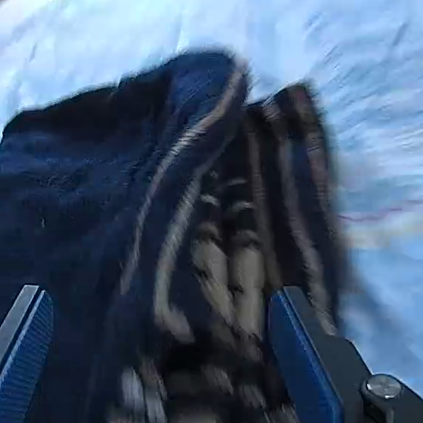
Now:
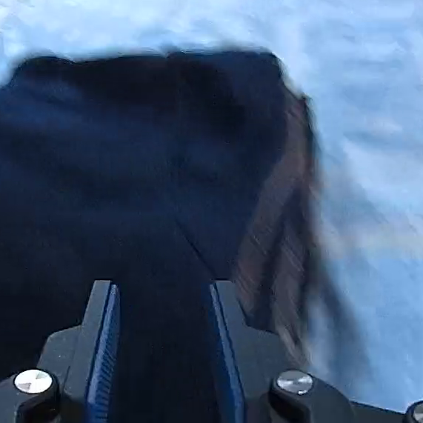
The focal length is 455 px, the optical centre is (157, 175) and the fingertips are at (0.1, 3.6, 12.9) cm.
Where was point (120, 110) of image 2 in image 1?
[96, 142]
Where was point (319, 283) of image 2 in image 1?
[351, 281]
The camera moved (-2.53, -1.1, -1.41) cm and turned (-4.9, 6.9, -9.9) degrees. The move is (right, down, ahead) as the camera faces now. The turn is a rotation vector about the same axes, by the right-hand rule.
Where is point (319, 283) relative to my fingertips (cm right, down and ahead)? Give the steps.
Match in image 1: (351, 281)
Lens distortion: significant, but it mostly cancels in the depth
Without the rotation = (351, 281) rotated by (4.9, -6.9, 9.9) degrees = (270, 263)
Shift in x = 270 - 319 = -49 px
Pixels from centre = 270 - 157 = 113 px
Depth = (focal length × move right - pixels from centre × move ahead) / shift = (455 × (-2.53) - 113 × (-1.41)) / (-49) = (-1151.15 - (-159.33)) / (-49) = -991.82 / (-49) = 20.2 cm
Right of the camera ≈ 7.7 cm
Down from the camera ≈ 5.1 cm
Offset = (right, down, depth) - fingertips = (7.7, 5.1, 20.2) - (0.1, 3.6, 12.9) = (7.6, 1.5, 7.3) cm
Between the fingers? no
